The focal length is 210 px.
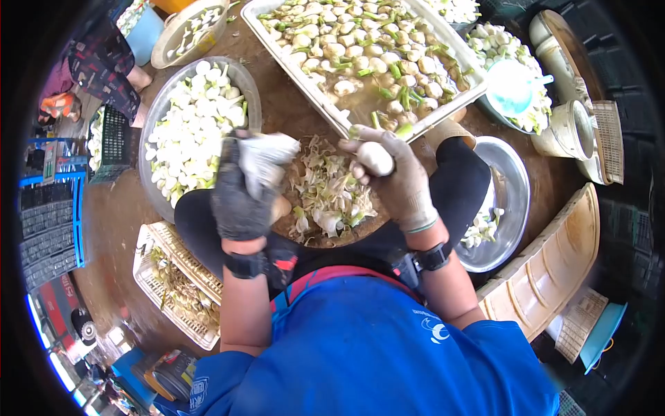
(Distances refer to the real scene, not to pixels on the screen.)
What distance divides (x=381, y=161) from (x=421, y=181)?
0.057 meters

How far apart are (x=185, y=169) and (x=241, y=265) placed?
67.5 cm

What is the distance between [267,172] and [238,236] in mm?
85

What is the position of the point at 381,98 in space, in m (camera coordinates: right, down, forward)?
(0.103, -0.316, 0.508)

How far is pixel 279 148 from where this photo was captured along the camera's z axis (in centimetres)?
20.6

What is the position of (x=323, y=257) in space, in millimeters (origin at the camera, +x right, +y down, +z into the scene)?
(-41, 86, 426)

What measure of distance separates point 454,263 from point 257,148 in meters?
0.307

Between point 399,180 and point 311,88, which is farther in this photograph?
point 311,88

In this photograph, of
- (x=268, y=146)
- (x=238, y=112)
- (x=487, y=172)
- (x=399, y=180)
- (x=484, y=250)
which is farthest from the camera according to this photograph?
(x=484, y=250)

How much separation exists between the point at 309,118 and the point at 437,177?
56.4 cm

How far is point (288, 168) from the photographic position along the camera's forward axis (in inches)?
32.49

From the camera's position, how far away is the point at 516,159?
673 mm

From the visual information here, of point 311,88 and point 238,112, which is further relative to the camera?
point 238,112

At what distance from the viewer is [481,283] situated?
99.7cm

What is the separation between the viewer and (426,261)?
0.286 metres

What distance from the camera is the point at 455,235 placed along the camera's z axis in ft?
1.375

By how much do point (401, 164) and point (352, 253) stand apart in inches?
9.45

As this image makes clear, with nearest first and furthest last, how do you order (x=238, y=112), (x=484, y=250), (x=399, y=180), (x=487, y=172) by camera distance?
(x=399, y=180) → (x=487, y=172) → (x=238, y=112) → (x=484, y=250)

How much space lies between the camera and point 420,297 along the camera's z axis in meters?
0.300

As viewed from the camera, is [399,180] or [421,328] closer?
[421,328]

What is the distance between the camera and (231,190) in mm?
208

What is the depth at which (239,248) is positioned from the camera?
0.791 feet

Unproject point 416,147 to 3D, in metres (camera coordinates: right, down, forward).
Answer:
(0.307, -0.288, 0.826)
